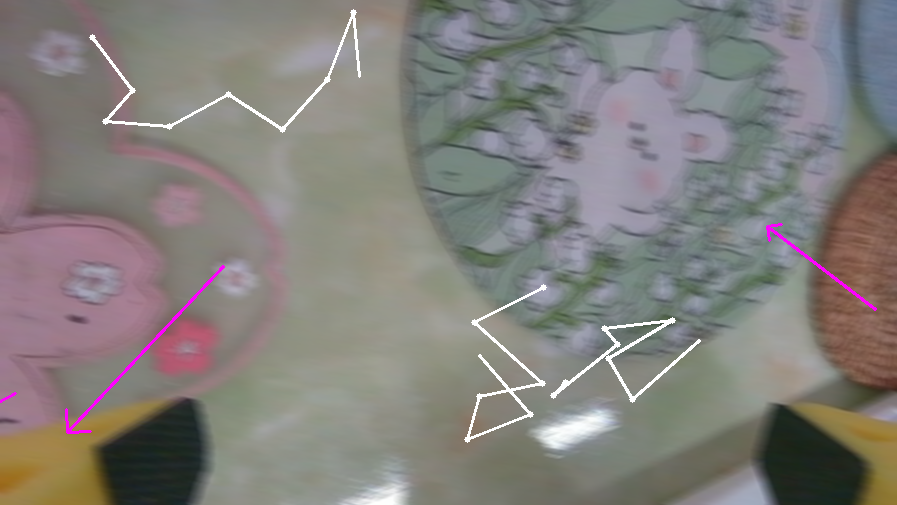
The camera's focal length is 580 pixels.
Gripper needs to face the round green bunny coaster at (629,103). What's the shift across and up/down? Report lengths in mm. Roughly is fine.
Right: 48mm and up: 11mm
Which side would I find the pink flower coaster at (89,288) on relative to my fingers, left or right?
Left
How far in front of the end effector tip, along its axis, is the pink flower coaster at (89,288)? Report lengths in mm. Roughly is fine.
Approximately 42mm
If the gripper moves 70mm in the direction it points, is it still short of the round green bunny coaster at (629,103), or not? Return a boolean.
True
